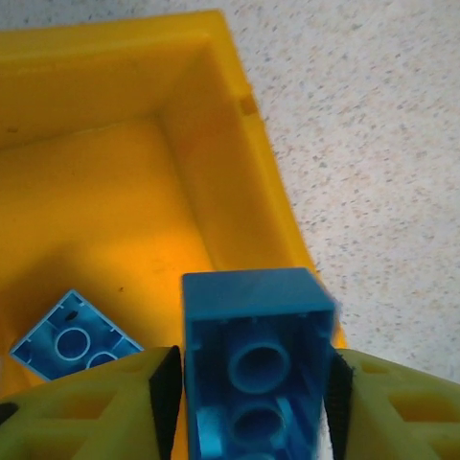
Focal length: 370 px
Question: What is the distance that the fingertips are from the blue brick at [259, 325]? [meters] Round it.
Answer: About 0.02 metres.

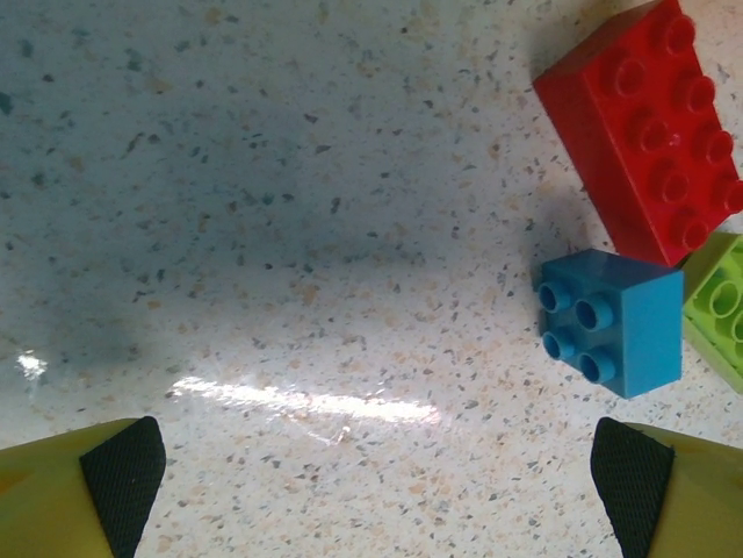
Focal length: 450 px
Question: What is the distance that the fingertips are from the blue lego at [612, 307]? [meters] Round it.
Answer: About 0.07 metres.

